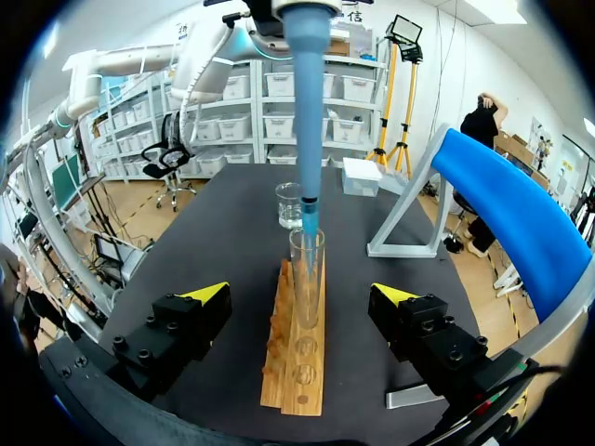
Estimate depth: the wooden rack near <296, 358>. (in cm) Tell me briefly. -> 15.1cm from the camera.
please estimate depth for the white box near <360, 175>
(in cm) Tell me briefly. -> Roughly 51.9cm from the viewpoint.
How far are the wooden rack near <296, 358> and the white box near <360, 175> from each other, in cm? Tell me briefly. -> That's roughly 47.6cm.
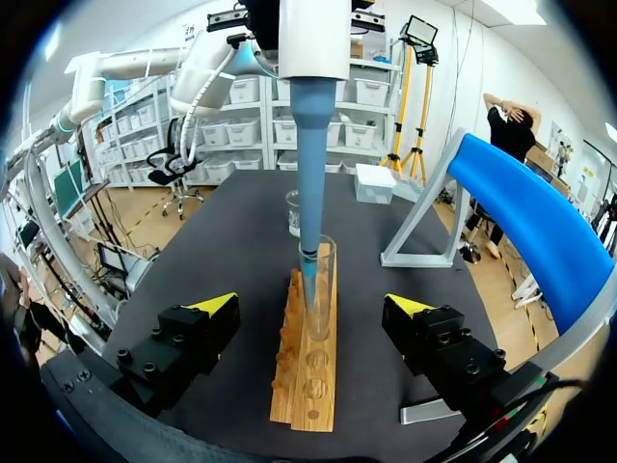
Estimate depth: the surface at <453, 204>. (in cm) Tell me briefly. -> 204.6cm from the camera.
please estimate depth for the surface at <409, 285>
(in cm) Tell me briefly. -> Roughly 32.9cm from the viewpoint.
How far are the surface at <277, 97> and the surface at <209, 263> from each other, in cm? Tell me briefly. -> That's roughly 179.9cm.
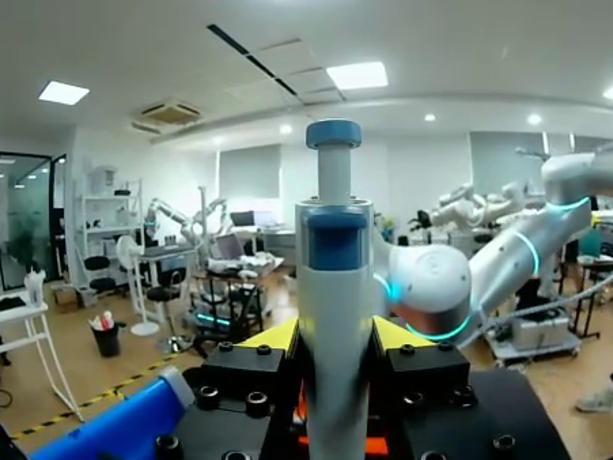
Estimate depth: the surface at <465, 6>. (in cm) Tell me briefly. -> 138.4cm from the camera.
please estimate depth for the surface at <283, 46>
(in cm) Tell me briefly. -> Roughly 221.0cm from the viewpoint.
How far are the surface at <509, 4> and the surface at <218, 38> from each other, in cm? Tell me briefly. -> That's roughly 234.8cm.
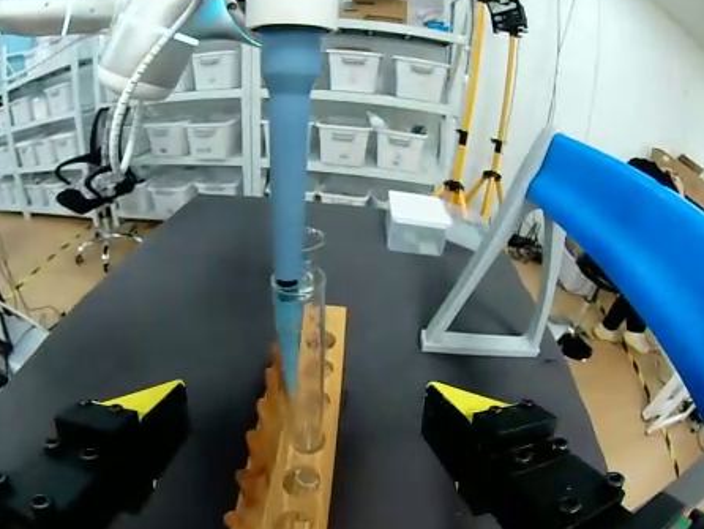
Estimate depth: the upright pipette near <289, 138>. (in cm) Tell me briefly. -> 8.5cm from the camera.
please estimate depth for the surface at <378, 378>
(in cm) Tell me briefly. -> Roughly 33.9cm from the viewpoint.
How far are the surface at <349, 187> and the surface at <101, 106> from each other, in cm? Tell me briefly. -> That's roughly 185.6cm.
